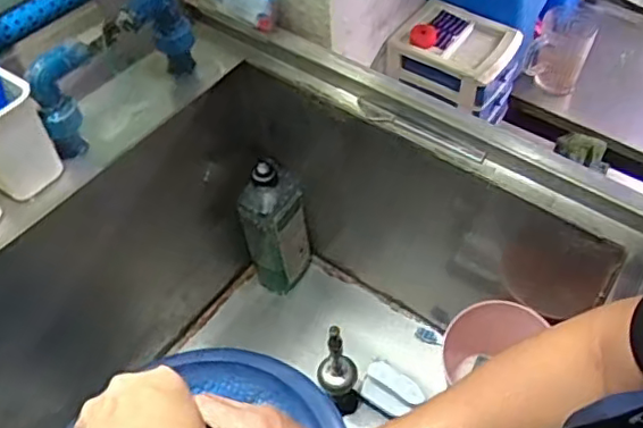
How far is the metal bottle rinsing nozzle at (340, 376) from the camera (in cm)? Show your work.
Edge pixels: (332, 326), (343, 416)
Physical size ≈ 12.1 cm
Apparent size = √((343 − 332)² + (416 − 326)²) = 91 px
Focal length ≈ 640 px
Depth = focal length × physical size / apparent size = 640 × 12.1 / 91 = 85.1 cm
